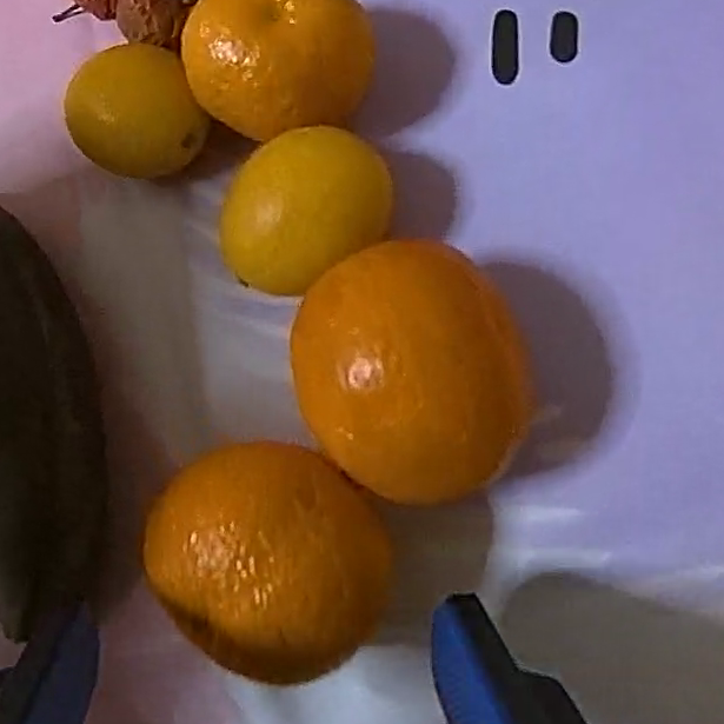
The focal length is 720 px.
Input: Which object has less sideways clearance from the picture's left border, the small orange at (409, 357) or the yellow-orange citrus fruit at (277, 42)?
Output: the yellow-orange citrus fruit
Input: Is the yellow-orange citrus fruit at (277, 42)'s center x pixel coordinate greater than the small orange at (409, 357)'s?
Output: no
